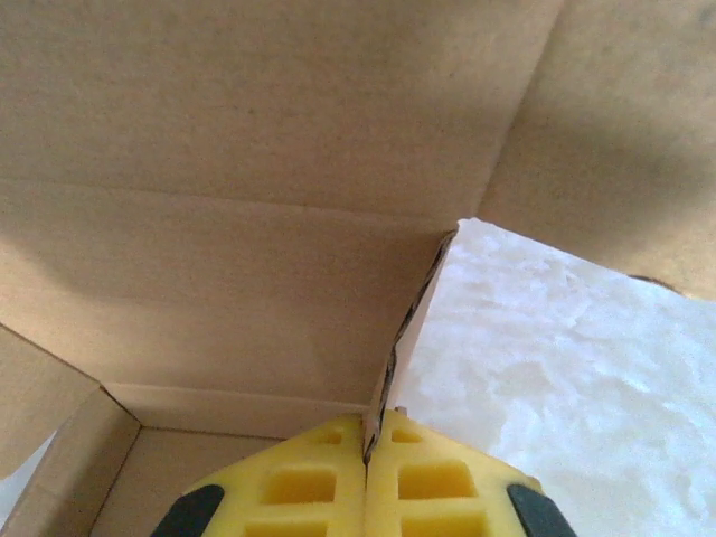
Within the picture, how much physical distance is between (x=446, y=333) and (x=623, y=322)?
12.6cm

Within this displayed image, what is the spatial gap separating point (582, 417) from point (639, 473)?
0.038 m

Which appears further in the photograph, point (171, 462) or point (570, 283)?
point (570, 283)

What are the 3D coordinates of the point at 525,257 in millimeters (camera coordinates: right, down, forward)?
(131, -12, 344)

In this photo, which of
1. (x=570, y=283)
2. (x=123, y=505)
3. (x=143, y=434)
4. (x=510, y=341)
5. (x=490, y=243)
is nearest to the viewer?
(x=123, y=505)

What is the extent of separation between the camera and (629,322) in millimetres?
304

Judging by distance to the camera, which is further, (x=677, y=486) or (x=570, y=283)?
(x=570, y=283)

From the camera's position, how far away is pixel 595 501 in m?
0.227

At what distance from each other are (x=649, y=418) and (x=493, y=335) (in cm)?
10.0

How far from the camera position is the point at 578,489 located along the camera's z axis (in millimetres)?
231

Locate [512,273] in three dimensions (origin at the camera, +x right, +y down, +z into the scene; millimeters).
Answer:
(117, 0, 332)

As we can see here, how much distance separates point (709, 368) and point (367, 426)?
303mm

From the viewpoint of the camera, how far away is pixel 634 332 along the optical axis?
29.9 centimetres

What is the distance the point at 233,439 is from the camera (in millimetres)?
241

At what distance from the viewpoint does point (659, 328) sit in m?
0.301

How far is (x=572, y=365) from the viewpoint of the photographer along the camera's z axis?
0.281 metres

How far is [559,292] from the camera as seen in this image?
32.2 cm

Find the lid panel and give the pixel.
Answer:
[256, 123]
